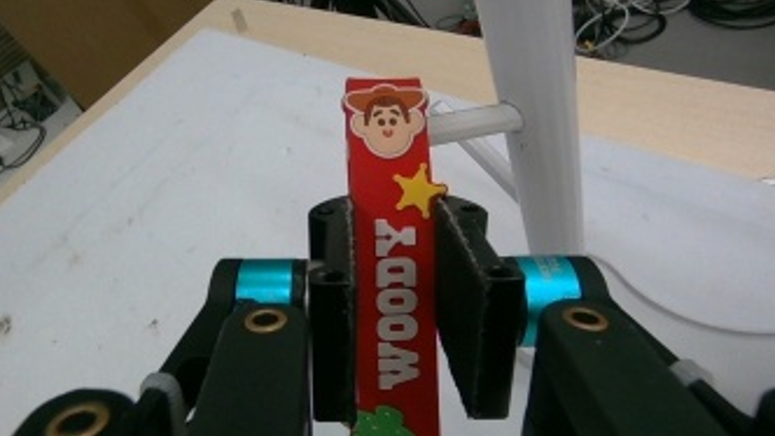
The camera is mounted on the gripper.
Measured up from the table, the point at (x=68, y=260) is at 0cm.
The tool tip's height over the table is 14cm.
